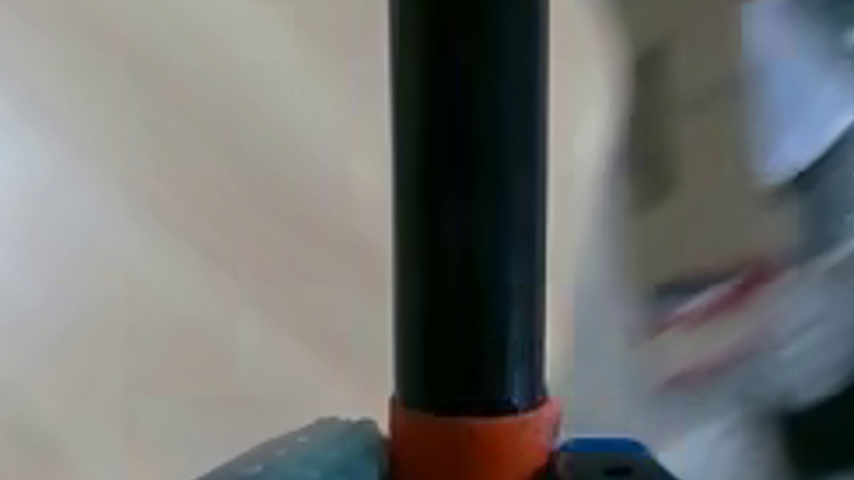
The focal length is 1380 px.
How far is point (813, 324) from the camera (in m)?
2.363
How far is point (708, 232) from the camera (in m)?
1.965
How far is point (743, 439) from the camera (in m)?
2.284
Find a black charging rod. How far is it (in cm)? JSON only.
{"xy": [463, 33], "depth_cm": 10.0}
